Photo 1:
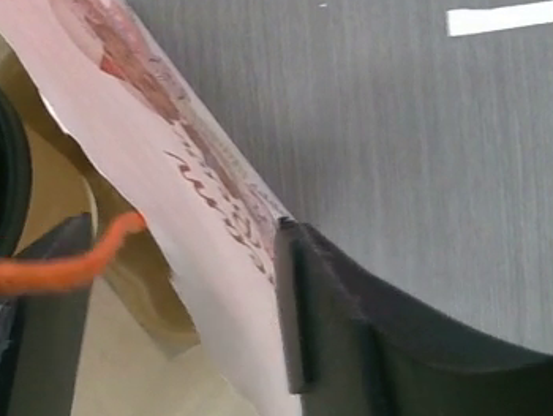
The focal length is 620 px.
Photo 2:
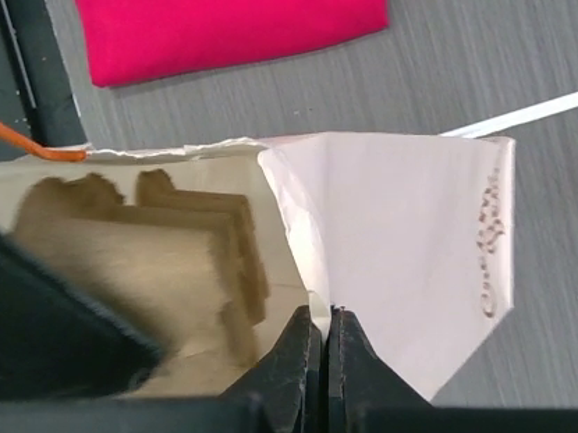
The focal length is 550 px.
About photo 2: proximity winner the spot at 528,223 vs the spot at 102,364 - The spot at 102,364
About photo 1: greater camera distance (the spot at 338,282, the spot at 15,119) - The spot at 15,119
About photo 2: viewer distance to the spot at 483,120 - 45 centimetres
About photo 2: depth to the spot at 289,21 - 44 centimetres
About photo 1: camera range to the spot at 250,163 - 40 centimetres
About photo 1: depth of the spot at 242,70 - 40 centimetres
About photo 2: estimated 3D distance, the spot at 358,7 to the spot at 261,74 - 9 centimetres
